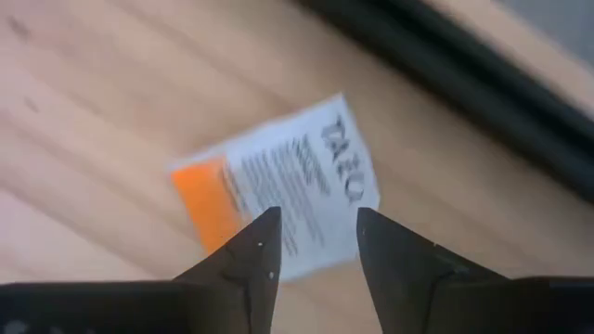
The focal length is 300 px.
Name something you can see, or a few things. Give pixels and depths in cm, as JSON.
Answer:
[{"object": "orange-and-white tea sachet", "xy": [279, 189], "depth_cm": 12.8}]

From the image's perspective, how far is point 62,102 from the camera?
0.405 feet

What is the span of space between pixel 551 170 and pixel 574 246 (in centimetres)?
4.0

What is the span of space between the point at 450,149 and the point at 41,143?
172 mm

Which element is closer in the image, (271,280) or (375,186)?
(271,280)

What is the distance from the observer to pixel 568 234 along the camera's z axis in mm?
130

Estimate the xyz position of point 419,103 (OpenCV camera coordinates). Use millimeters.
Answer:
(50, -26, 120)

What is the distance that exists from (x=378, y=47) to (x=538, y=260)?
0.12 m

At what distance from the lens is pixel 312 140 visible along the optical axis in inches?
4.85

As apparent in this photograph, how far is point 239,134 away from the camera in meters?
0.12

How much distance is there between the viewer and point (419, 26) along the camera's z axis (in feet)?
0.33

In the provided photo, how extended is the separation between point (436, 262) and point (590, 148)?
0.09 m

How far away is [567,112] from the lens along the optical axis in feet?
0.34

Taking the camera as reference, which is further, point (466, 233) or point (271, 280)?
point (466, 233)

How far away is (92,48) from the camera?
0.12 meters

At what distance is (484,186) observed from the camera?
0.415 feet

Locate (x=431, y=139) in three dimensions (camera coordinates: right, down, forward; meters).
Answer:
(0.056, -0.012, 0.123)

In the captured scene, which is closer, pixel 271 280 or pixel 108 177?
pixel 271 280
